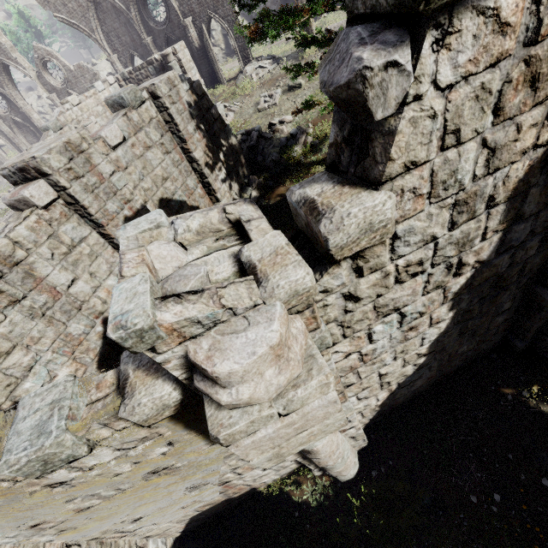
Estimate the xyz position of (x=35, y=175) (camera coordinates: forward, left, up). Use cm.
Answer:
(525, 457, 188)

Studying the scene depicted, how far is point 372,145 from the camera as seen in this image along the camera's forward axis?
2.08 metres

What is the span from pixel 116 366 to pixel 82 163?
15.2 ft

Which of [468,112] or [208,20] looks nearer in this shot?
[468,112]

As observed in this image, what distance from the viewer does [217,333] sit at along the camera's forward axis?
1.99m

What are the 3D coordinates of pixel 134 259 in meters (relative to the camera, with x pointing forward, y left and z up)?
(2.27, 1.16, 0.12)

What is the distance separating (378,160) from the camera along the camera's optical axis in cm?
208

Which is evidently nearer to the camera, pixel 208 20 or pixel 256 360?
pixel 256 360

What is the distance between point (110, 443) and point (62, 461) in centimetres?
42

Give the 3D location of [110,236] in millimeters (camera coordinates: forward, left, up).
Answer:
(6305, 3753, 857)

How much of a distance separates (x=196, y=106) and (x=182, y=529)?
12424 millimetres

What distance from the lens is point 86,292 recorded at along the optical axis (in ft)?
19.7

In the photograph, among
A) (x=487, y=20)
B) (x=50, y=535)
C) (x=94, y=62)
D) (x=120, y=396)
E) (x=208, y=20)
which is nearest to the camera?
(x=487, y=20)

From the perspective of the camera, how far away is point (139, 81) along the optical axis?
57.6 feet

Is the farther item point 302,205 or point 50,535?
point 50,535

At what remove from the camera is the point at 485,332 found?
519cm

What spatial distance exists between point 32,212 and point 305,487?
313 inches

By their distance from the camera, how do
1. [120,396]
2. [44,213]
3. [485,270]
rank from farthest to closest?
[44,213] → [485,270] → [120,396]

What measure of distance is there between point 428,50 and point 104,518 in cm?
675

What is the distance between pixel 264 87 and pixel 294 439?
847 inches

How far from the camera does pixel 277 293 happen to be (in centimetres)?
199

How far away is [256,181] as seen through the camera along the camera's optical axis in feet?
41.8

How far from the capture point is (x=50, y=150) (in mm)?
5117
